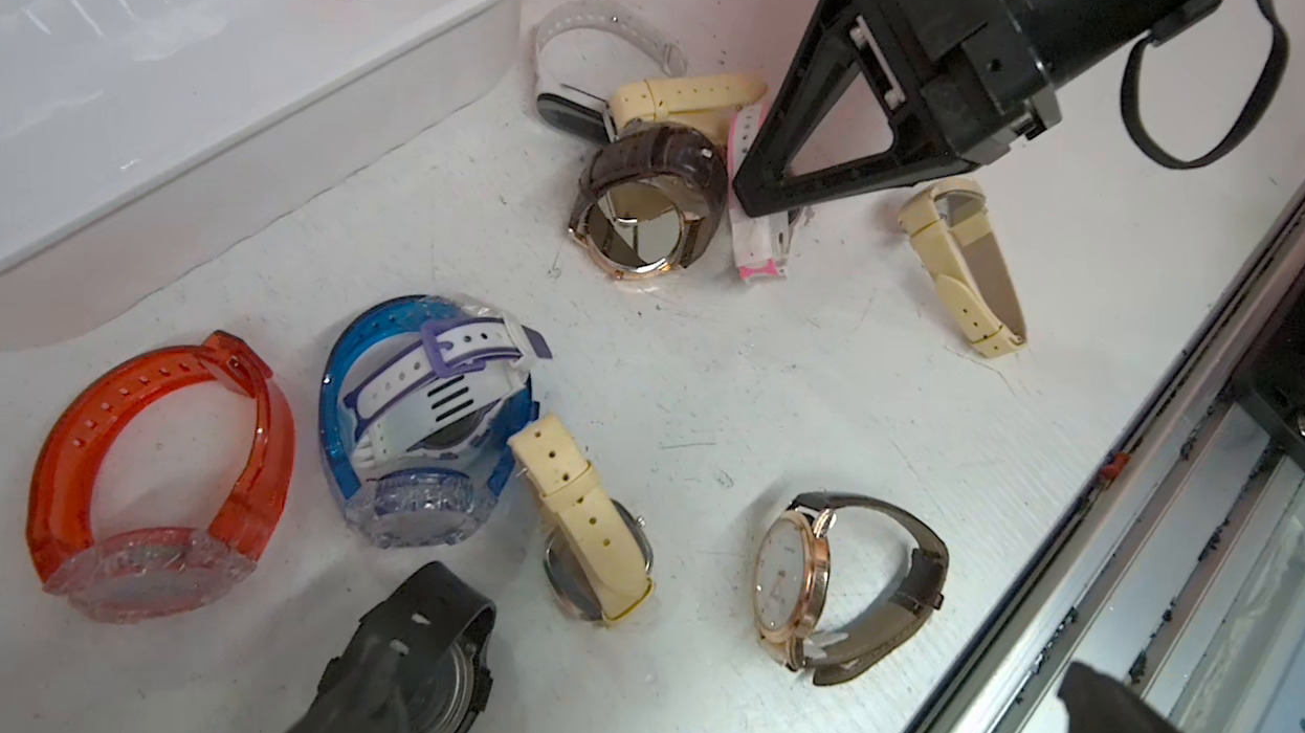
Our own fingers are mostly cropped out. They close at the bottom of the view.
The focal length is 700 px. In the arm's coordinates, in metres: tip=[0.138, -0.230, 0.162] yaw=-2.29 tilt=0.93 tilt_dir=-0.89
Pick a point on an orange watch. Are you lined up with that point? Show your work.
Orange watch: pixel (145, 574)
Spot straight below the gripper: (622, 689)
Gap right in the image ≈ -0.129 m
Gap up in the image ≈ 0.026 m
Image right, in the arm's axes = (cos(yaw), sin(yaw)) = (cos(-2.29), sin(-2.29)) = (-0.659, -0.752)
Image up, in the arm's axes = (-sin(yaw), cos(yaw)) = (0.752, -0.659)
Move = gap right × image right + gap up × image up = -0.129 × (-0.659, -0.752) + 0.026 × (0.752, -0.659) = (0.105, 0.080) m
Goal = tip + move = (0.138, -0.230) + (0.105, 0.080) = (0.243, -0.150) m
Length of the move = √(0.105² + 0.080²) = 0.132 m
Lined up (within 0.02 m)? 0.132 ≥ 0.02, so no
